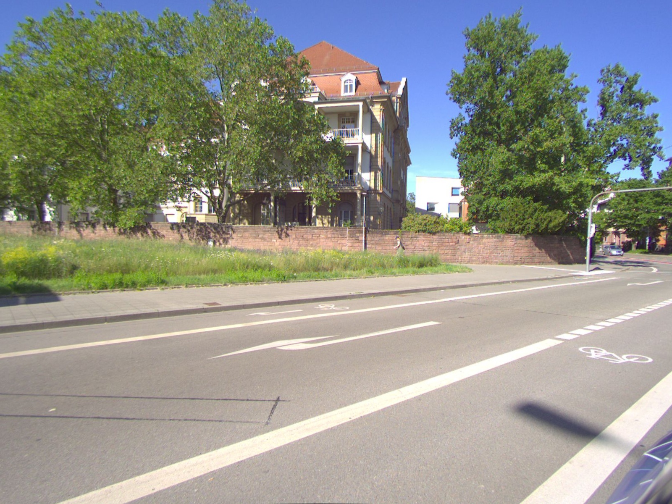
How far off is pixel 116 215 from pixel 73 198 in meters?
3.66

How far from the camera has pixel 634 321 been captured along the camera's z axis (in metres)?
8.92

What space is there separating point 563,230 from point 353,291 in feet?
101

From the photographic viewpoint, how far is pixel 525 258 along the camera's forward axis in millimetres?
32733

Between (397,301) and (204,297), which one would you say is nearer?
(204,297)

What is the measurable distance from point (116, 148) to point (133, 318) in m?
24.3

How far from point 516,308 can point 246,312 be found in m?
6.67

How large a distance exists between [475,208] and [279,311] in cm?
4994

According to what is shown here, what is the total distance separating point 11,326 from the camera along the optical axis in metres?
6.91

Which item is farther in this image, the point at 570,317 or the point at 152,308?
the point at 570,317

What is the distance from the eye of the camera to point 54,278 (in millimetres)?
10729

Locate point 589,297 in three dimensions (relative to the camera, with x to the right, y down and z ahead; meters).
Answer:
(7.78, 1.36, 13.07)

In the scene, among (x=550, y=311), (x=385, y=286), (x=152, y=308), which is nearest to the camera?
(x=152, y=308)

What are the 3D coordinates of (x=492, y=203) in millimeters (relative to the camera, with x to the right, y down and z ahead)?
(12686, -3768, 34298)

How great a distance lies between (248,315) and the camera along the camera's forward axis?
890cm

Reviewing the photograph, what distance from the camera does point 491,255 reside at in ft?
103

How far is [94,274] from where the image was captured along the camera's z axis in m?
10.9

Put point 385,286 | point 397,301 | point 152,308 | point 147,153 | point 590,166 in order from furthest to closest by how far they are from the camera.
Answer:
point 590,166
point 147,153
point 385,286
point 397,301
point 152,308

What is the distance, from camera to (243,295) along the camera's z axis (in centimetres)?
1091

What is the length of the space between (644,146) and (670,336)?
30.6 meters

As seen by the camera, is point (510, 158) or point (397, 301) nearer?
point (397, 301)

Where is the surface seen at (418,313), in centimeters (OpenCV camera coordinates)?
(185, 134, 950)

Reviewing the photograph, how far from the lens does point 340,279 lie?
50.9 feet
